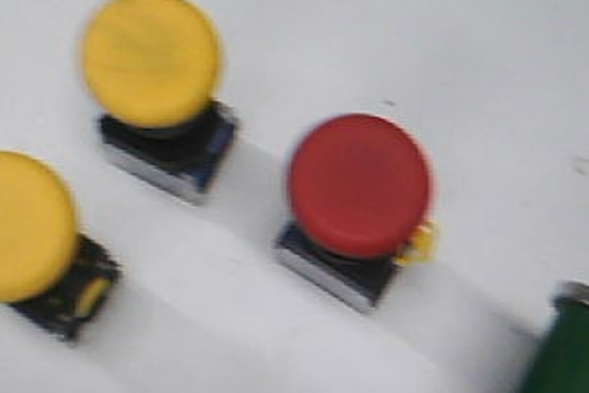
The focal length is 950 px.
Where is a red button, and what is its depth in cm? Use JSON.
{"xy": [360, 179], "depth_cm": 24.4}
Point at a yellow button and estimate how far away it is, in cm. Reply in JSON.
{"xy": [0, 214], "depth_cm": 23.7}
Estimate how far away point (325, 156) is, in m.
0.246
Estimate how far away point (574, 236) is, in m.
0.322
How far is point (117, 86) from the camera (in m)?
0.248
